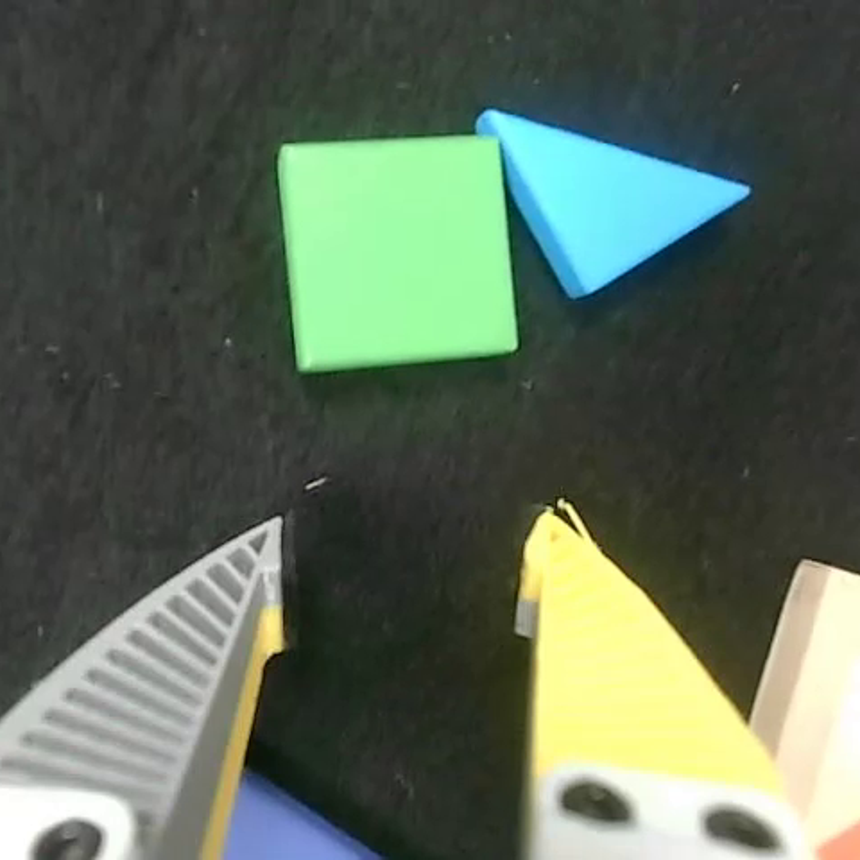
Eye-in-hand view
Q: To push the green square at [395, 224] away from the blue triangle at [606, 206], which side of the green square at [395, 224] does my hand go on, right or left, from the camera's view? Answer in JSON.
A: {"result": "right"}
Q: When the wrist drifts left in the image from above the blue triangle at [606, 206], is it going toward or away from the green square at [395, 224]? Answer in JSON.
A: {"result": "toward"}
